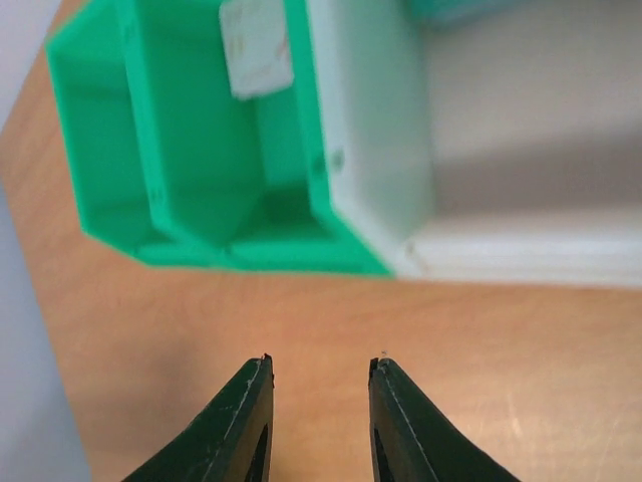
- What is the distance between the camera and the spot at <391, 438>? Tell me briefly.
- I'd estimate 2.9 inches.
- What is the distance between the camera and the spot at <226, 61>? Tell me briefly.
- I'd estimate 9.7 inches.
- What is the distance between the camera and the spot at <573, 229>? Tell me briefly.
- I'd estimate 5.3 inches.
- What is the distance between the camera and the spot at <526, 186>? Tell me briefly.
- I'd estimate 6.9 inches.
